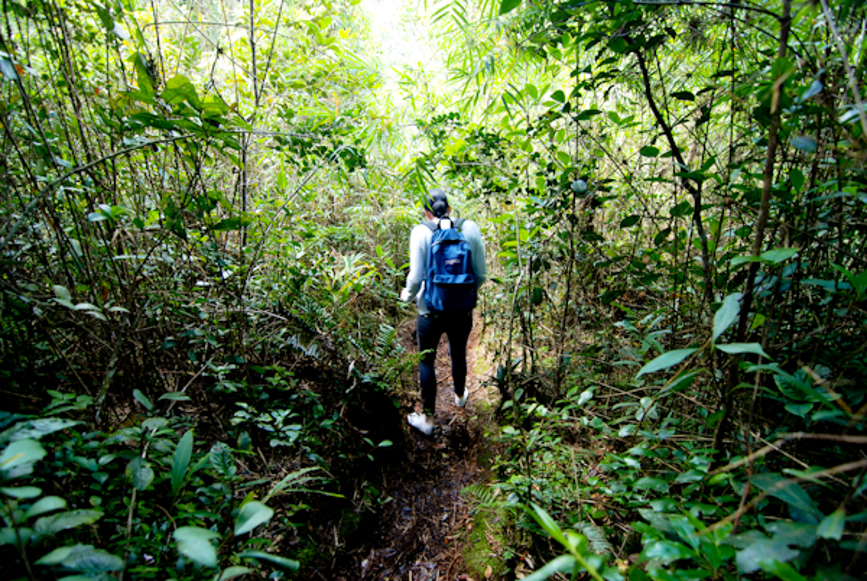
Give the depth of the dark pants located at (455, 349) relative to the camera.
2.89 m
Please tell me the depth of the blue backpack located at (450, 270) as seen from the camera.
2.60 m
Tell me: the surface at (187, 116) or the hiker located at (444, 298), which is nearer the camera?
the surface at (187, 116)
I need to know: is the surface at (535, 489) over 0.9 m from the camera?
yes
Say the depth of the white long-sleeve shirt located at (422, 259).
2.73 m
